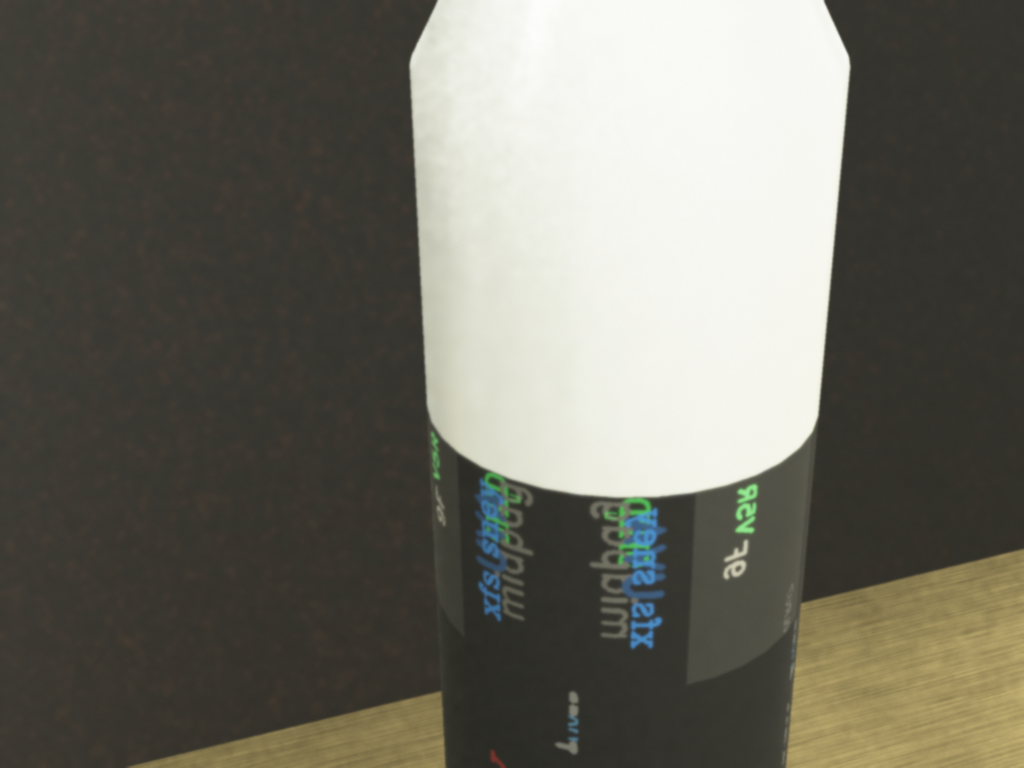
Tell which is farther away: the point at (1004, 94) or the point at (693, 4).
the point at (1004, 94)
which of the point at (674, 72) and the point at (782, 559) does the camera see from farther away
the point at (782, 559)
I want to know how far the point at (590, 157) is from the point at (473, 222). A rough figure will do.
3 centimetres
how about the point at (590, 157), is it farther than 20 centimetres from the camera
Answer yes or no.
yes
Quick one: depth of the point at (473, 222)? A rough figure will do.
28 centimetres
